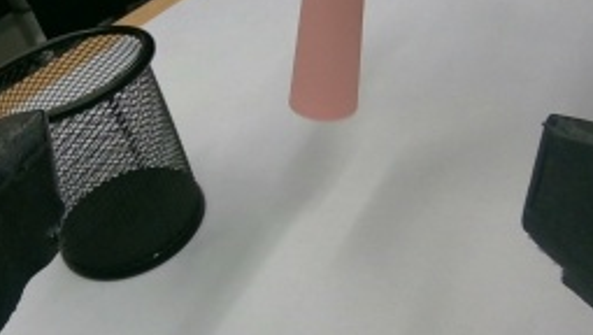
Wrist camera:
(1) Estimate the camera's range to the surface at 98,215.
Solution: ~230 millimeters
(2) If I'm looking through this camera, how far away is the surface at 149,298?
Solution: ~236 millimeters
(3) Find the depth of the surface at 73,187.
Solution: ~214 millimeters
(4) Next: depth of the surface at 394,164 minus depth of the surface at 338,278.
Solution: ~56 millimeters
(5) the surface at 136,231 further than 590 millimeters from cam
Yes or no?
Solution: No
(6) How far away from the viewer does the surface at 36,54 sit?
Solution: ~245 millimeters
